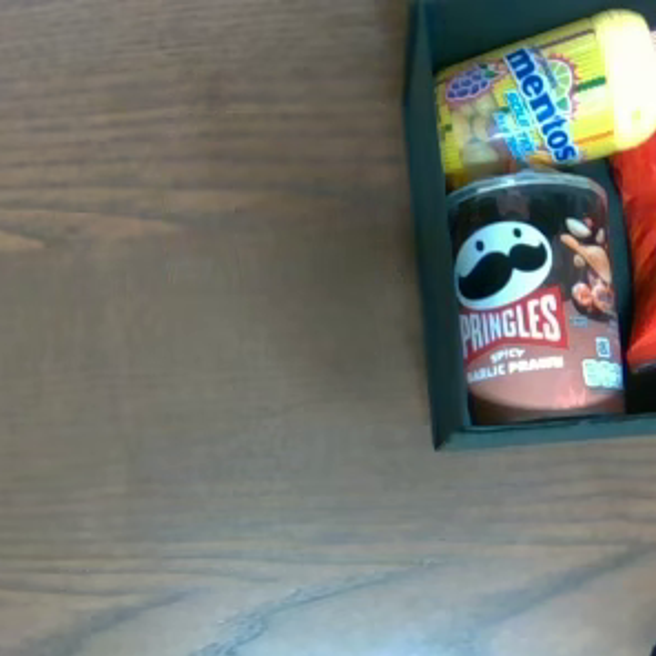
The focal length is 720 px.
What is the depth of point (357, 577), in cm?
33.9
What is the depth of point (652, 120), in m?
0.296
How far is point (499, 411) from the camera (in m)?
0.282
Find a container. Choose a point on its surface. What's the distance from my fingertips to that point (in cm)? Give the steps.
Where the fingertips would meet: at (301, 655), depth ~ 9.5 cm
Container: at (533, 269), depth ~ 28.3 cm
Forward = object depth - fingertip depth = 28.3 - 9.5 = 18.8 cm
Right of the fingertips ~ 8.9 cm
Down from the fingertips ~ -8.5 cm
Straight-line distance = sqrt(forward**2 + right**2 + down**2) = sqrt(18.8**2 + 8.9**2 + (-8.5)**2) = 22.5 cm
